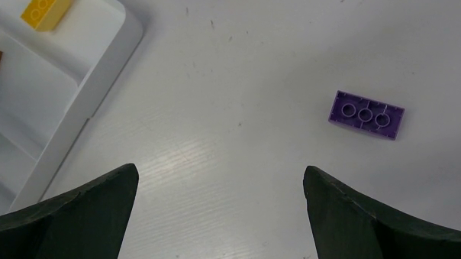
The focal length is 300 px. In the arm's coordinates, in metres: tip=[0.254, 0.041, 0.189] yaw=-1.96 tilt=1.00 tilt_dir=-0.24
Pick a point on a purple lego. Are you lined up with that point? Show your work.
Purple lego: at (372, 116)
Going straight down, the gripper lands at: (265, 170)
Gap right in the image ≈ 0.105 m
Gap up in the image ≈ 0.052 m
Image right, in the arm's axes = (cos(yaw), sin(yaw)) = (cos(-1.96), sin(-1.96)) = (-0.379, -0.925)
Image up, in the arm's axes = (-sin(yaw), cos(yaw)) = (0.925, -0.379)
Move = gap right · image right + gap up · image up = 0.105 · (-0.379, -0.925) + 0.052 · (0.925, -0.379) = (0.008, -0.117) m
Target = tip + move = (0.254, 0.041) + (0.008, -0.117) = (0.262, -0.076) m
Length of the move = √(0.008² + (-0.117)²) = 0.117 m
Lined up (within 0.02 m)? 0.117 ≥ 0.02, so no
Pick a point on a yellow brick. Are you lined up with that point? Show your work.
Yellow brick: at (51, 3)
Going straight down, the gripper lands at: (265, 170)
Gap right in the image ≈ -0.257 m
Gap up in the image ≈ 0.204 m
Image right, in the arm's axes = (cos(yaw), sin(yaw)) = (cos(-1.96), sin(-1.96)) = (-0.379, -0.925)
Image up, in the arm's axes = (-sin(yaw), cos(yaw)) = (0.925, -0.379)
Move = gap right · image right + gap up · image up = -0.257 · (-0.379, -0.925) + 0.204 · (0.925, -0.379) = (0.286, 0.160) m
Target = tip + move = (0.254, 0.041) + (0.286, 0.160) = (0.540, 0.201) m
Length of the move = √(0.286² + 0.160²) = 0.328 m
Lined up (within 0.02 m)? 0.328 ≥ 0.02, so no
